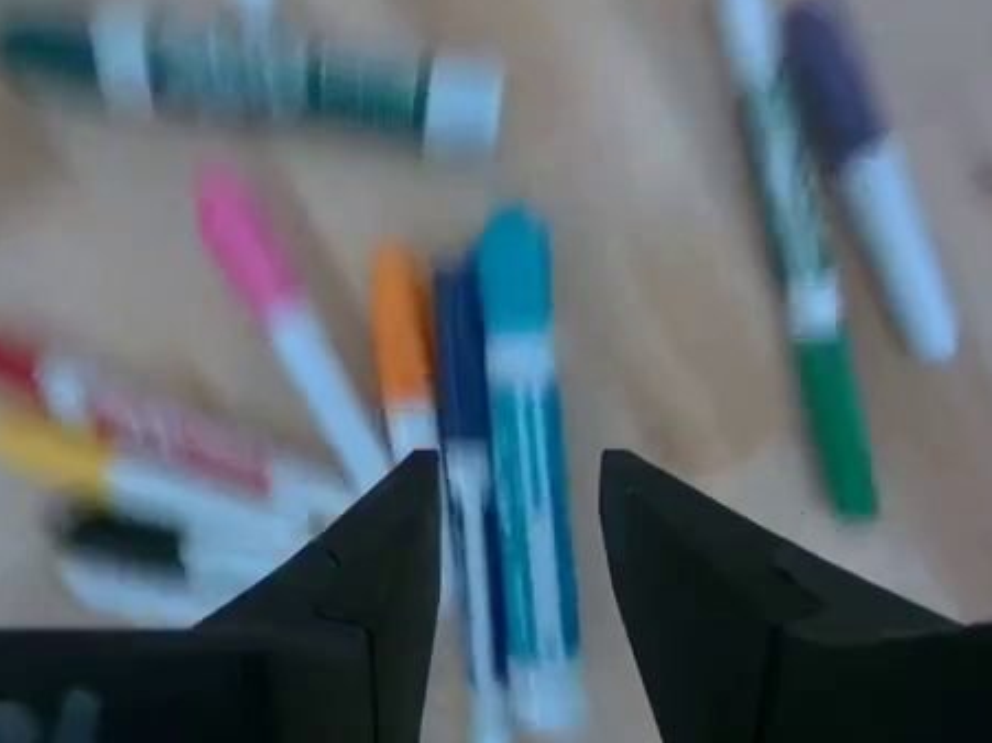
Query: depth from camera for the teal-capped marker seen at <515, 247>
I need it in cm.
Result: 15.9 cm
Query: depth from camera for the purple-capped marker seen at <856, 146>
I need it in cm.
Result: 15.9 cm
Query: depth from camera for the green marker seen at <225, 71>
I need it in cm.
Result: 15.8 cm
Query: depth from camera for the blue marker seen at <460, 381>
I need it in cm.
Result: 16.7 cm
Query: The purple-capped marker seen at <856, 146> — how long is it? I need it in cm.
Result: 9.0 cm
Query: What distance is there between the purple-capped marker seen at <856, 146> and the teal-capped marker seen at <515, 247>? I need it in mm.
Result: 80 mm
